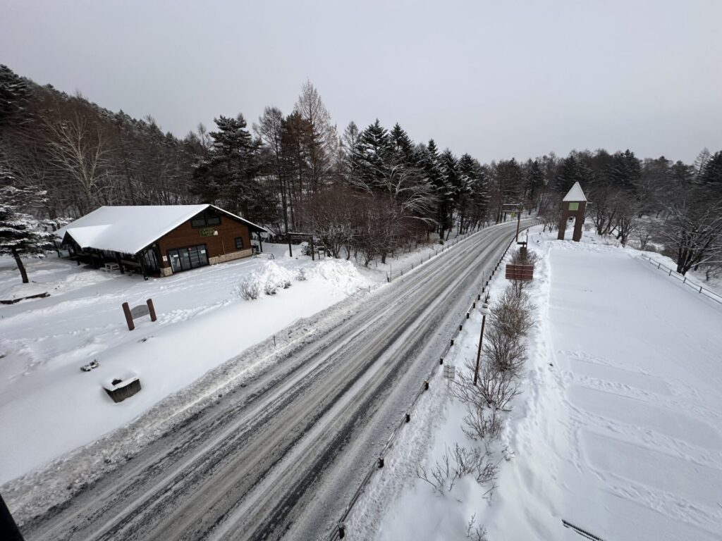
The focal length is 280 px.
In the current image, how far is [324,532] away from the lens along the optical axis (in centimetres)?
596

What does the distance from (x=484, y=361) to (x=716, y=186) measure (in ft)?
253

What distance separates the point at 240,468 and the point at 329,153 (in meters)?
33.4

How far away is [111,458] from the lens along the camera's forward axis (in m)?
7.45

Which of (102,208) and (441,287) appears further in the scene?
(102,208)

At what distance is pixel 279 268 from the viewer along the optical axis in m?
17.4

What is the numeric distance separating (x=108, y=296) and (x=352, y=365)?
62.9 ft

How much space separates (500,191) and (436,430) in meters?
75.8

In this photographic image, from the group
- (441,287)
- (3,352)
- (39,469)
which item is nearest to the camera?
(39,469)

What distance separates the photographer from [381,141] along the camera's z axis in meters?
31.4

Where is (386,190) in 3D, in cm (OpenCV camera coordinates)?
(285, -887, 3119)

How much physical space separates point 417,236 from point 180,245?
2605 cm

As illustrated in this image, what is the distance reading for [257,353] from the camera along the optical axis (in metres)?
12.1

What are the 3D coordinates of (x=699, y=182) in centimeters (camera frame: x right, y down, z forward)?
(7479, -1958, 6222)

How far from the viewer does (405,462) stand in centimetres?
746

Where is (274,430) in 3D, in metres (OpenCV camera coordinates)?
(-2.59, 4.81, 8.43)

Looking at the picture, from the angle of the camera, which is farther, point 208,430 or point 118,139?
point 118,139

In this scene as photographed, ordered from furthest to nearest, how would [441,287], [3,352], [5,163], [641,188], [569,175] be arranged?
[569,175], [641,188], [5,163], [441,287], [3,352]

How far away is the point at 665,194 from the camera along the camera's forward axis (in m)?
47.8

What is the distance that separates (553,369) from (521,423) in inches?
171

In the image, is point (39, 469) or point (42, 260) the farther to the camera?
point (42, 260)

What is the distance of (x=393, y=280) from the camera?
23.7 metres

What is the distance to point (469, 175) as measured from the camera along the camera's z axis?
44906 mm
